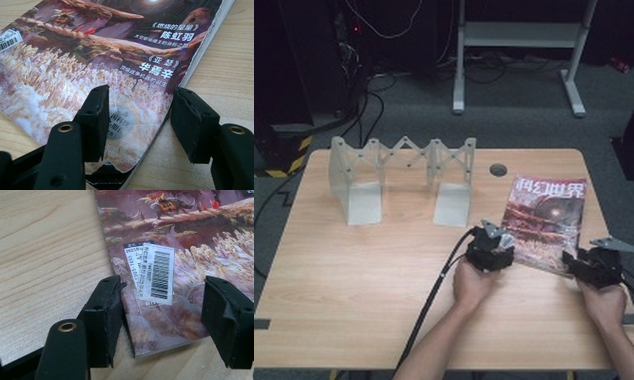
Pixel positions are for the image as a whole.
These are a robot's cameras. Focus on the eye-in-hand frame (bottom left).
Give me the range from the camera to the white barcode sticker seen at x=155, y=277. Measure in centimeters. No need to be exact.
10 centimeters.
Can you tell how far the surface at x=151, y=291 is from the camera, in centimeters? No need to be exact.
10 centimeters.
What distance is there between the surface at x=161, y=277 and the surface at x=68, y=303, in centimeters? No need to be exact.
5 centimeters.
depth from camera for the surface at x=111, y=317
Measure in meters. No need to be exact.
0.08 meters.
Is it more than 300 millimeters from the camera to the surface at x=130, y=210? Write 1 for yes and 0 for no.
0
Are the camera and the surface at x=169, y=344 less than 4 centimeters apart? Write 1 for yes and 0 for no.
0
